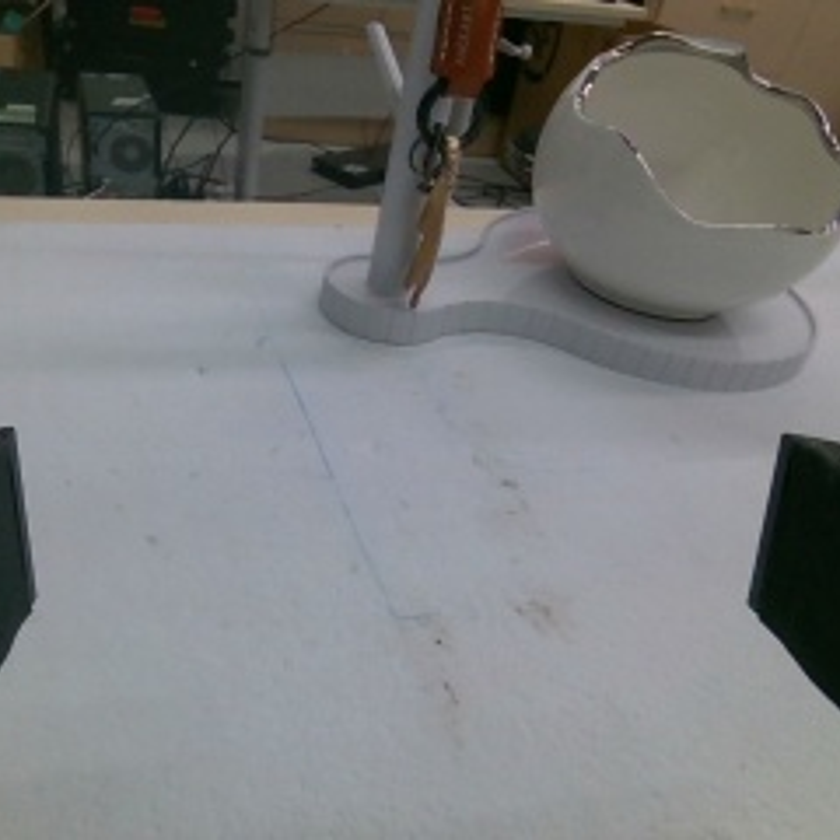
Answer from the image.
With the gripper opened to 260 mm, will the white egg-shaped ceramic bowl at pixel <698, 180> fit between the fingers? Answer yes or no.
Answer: yes
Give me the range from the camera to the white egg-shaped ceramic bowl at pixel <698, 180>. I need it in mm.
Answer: 385
